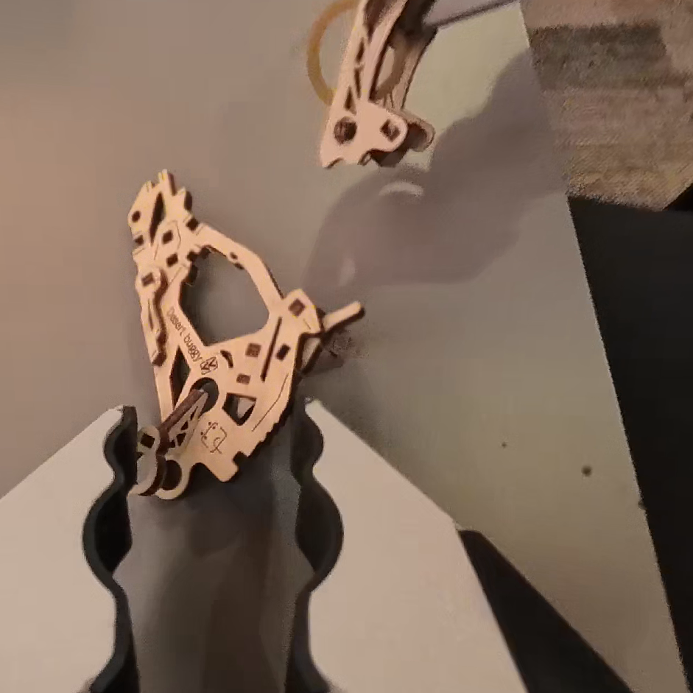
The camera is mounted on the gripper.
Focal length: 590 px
<question>If I'm looking through this camera, how far away is point 118,427? I need it in cm.</question>
<answer>Looking through the camera, point 118,427 is about 11.4 cm away.</answer>
<question>Where along the depth axis is point 466,565, counting from the camera? I need it in cm.</question>
<answer>Point 466,565 has a depth from the camera of 8.7 cm.</answer>
<question>How far is point 83,508 from me, looking through this camera? I need it in cm.</question>
<answer>Looking through the camera, point 83,508 is about 8.7 cm away.</answer>
<question>Which is farther from the spot the photo was taken from, point 616,88 or point 208,291?</question>
<answer>Of the two, point 616,88 and point 208,291, the farther is point 616,88.</answer>
